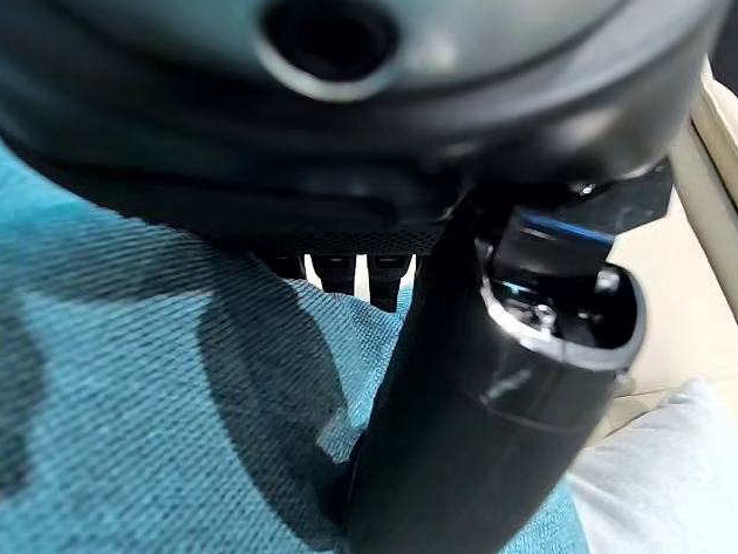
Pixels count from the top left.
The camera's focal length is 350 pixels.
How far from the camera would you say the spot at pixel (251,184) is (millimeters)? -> ~63 mm
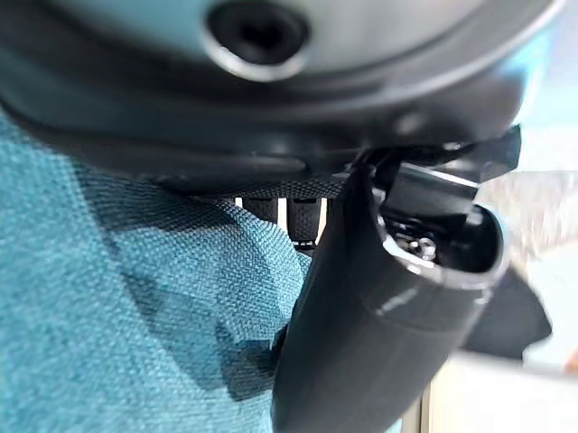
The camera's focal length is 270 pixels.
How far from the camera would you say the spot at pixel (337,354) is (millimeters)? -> ~71 mm
